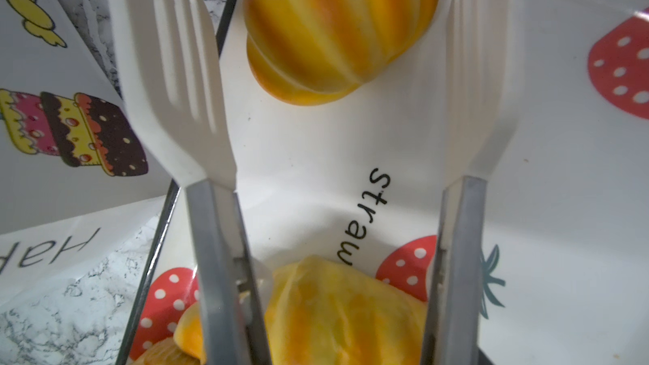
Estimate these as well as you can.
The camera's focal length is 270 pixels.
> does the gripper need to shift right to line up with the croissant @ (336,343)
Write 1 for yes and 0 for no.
0
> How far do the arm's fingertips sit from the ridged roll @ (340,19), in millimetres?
105 millimetres from the fingertips.
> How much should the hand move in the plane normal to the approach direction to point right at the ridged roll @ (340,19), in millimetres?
Move 10 millimetres left and 92 millimetres up.
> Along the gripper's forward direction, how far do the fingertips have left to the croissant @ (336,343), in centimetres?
1.1 centimetres forward.
